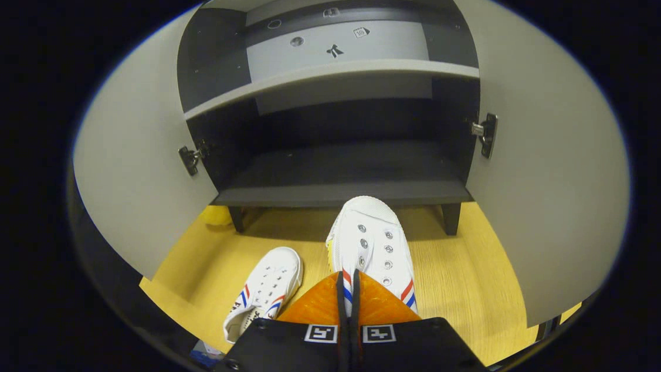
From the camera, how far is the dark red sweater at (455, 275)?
I don't see the dark red sweater anywhere in the frame.
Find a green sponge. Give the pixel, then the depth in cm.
No green sponge in view, so I can't say.
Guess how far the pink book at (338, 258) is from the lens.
This image doesn't seem to have a pink book in it.
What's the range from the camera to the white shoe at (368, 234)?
Its depth is about 16.0 cm.
